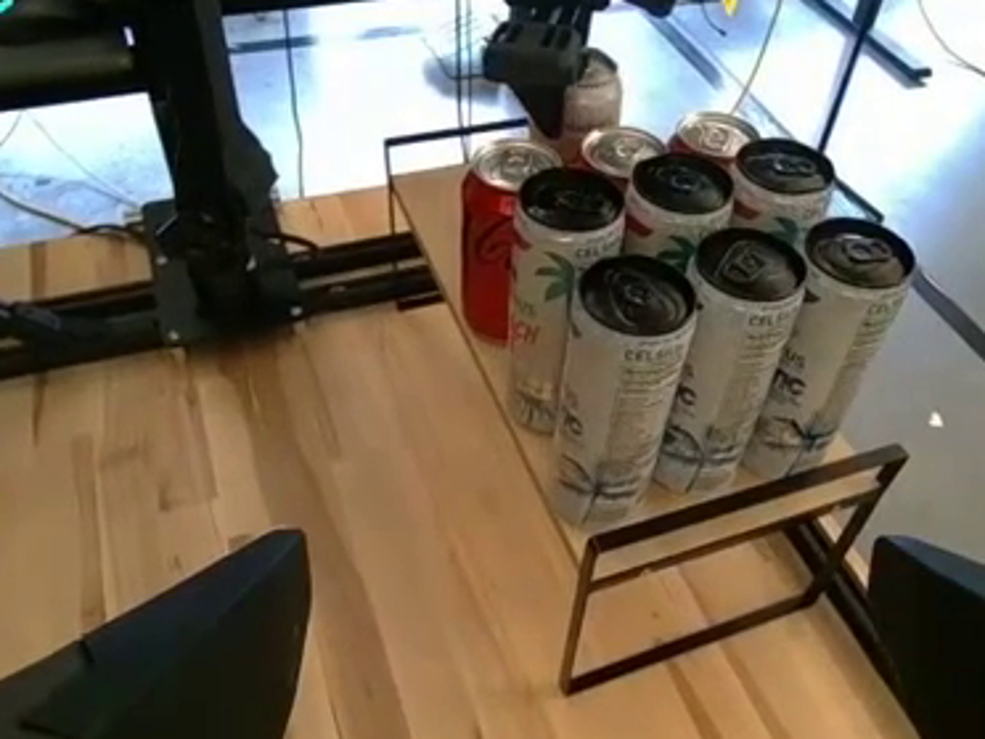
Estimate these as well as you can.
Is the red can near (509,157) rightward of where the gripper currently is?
no
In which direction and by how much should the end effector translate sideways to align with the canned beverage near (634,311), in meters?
right by 0.035 meters
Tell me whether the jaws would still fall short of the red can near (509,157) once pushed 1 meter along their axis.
no
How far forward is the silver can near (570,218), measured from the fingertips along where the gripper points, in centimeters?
approx. 34.4 centimeters
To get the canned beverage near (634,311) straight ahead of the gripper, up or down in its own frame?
down
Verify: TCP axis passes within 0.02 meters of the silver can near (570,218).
yes
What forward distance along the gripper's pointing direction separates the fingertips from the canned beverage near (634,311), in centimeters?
approx. 28.3 centimeters
